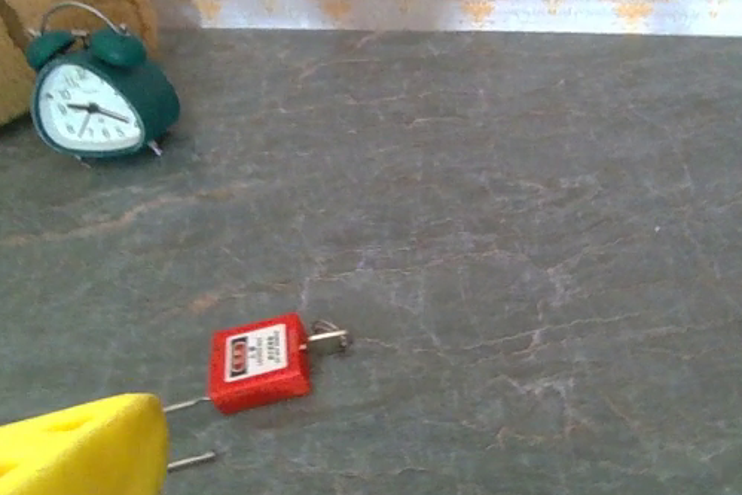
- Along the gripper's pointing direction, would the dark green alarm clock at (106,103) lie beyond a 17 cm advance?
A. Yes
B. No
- A
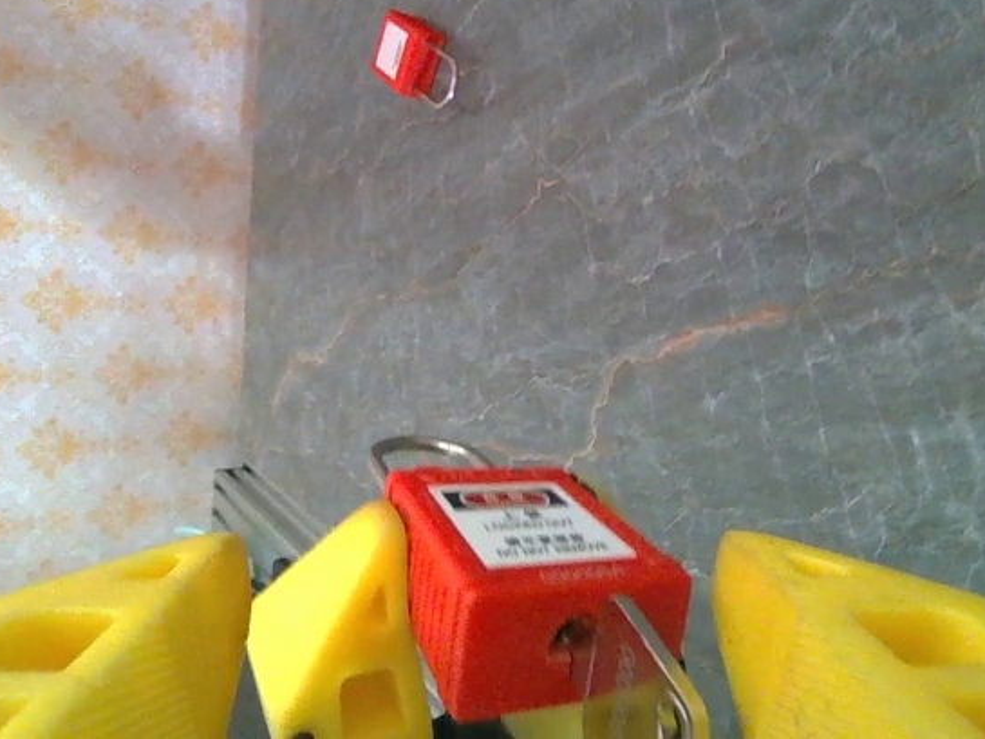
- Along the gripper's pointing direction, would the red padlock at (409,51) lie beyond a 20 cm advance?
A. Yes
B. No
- A
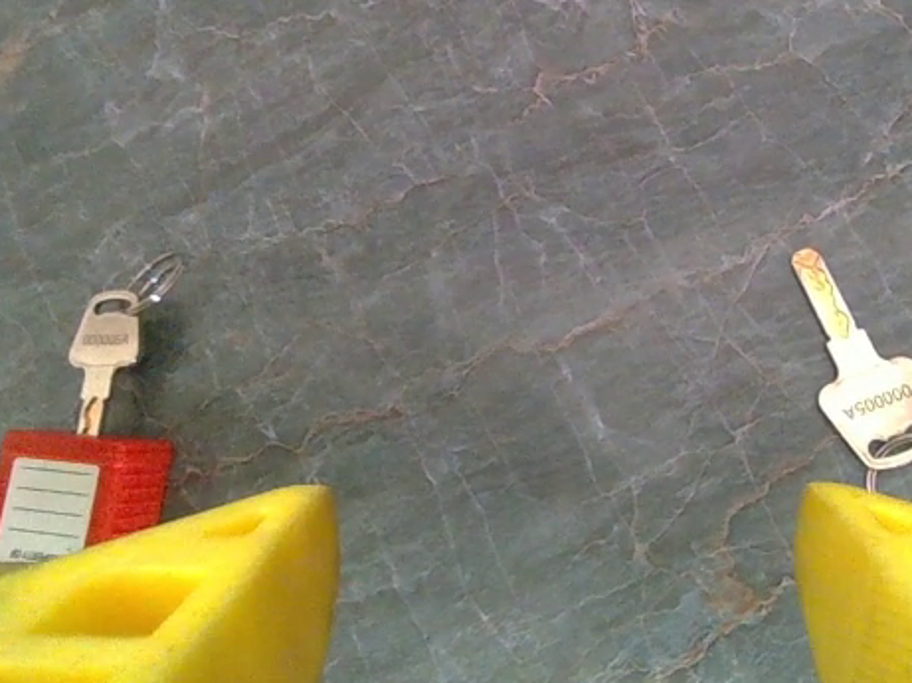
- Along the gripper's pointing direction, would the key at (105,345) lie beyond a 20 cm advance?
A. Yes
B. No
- B
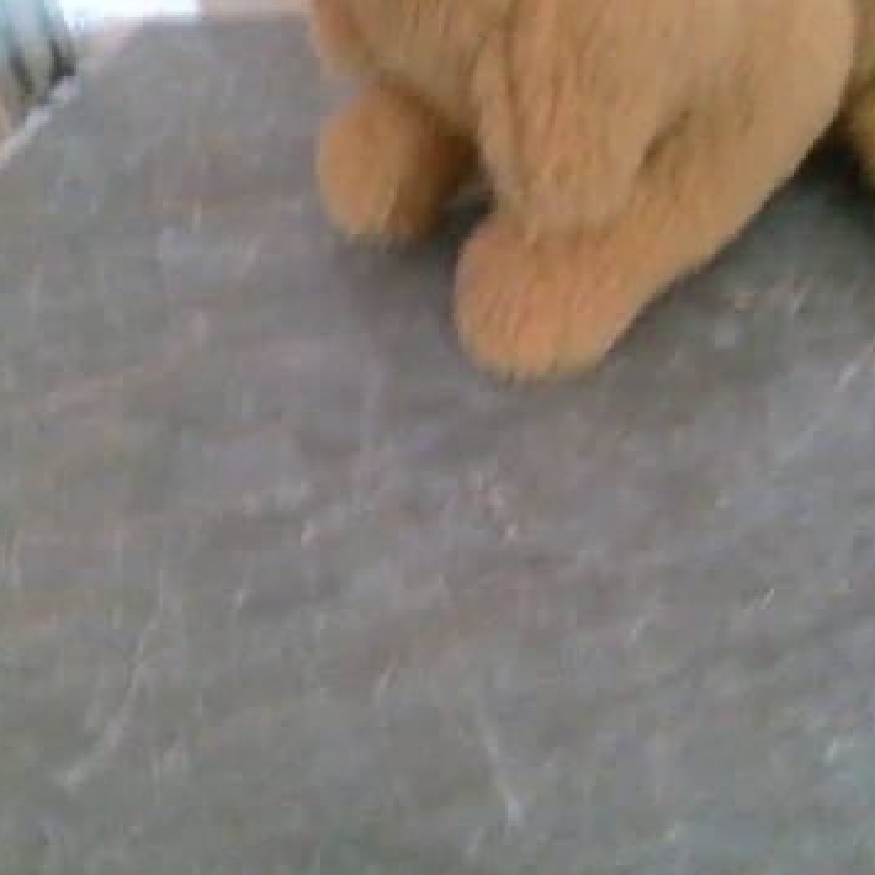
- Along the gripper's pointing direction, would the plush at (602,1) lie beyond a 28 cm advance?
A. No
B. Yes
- A
